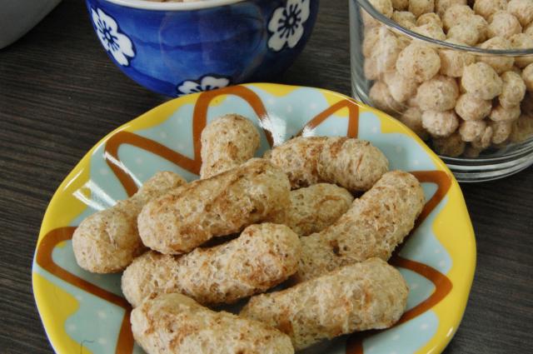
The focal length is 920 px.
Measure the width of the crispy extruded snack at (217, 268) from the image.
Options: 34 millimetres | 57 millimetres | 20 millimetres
20 millimetres

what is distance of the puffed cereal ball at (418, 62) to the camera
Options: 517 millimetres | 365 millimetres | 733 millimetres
365 millimetres

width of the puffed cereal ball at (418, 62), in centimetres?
1.7 centimetres

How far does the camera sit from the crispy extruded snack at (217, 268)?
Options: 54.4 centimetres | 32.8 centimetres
32.8 centimetres

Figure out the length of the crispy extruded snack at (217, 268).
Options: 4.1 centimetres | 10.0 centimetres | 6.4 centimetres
6.4 centimetres

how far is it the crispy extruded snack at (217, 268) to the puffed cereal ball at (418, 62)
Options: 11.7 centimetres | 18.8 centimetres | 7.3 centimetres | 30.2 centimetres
11.7 centimetres

